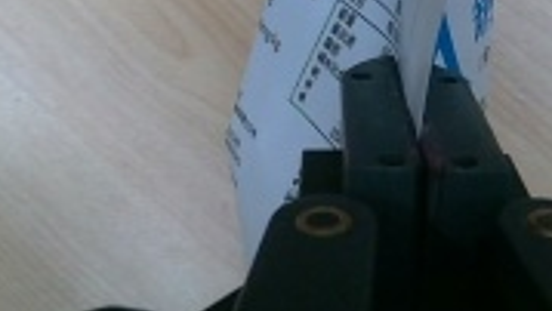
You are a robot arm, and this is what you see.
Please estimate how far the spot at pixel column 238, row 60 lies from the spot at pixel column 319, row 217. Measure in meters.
I'd say 0.148 m.
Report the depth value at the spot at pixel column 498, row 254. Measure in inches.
Roughly 2.9 in from the viewpoint.
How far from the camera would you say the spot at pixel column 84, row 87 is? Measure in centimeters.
About 22.3 cm from the camera.
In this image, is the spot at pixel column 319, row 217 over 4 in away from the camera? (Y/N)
N
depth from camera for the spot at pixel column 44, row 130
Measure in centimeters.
Looks like 22.5 cm.
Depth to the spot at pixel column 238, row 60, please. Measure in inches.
I'd say 8.6 in.
